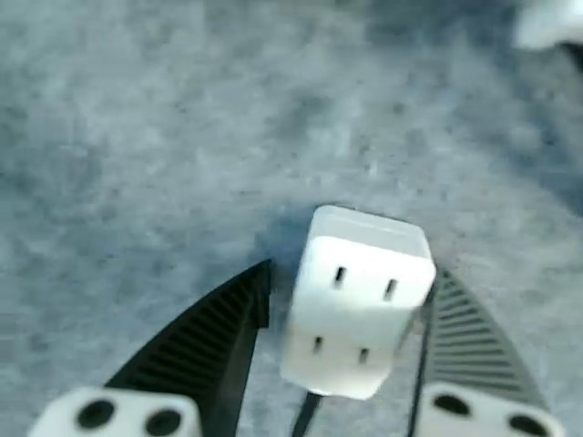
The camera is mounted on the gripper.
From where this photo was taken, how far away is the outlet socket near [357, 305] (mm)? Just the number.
127
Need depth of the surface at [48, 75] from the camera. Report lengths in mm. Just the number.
118
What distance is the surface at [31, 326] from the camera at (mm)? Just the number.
154
